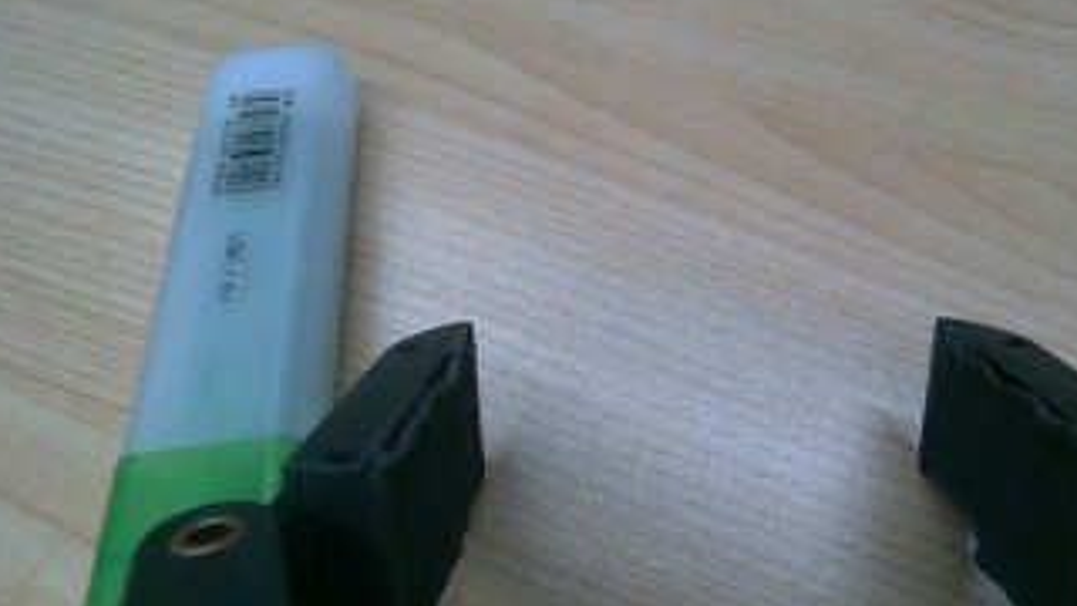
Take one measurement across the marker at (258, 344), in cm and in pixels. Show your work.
True size ≈ 2.5 cm
Edges: (154, 320), (334, 363)
Size in pixels = sqrt((334 - 154)^2 + (363 - 320)^2) = 185 px
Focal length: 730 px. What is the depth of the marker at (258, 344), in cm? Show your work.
Depth = focal length * true size / size in pixels = 730 * 2.5 / 185 = 9.9 cm
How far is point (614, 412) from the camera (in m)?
0.110
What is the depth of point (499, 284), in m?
0.122
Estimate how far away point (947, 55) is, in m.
0.150
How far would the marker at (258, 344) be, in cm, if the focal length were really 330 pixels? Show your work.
Depth = focal length * true size / size in pixels = 330 * 2.5 / 185 = 4.5 cm
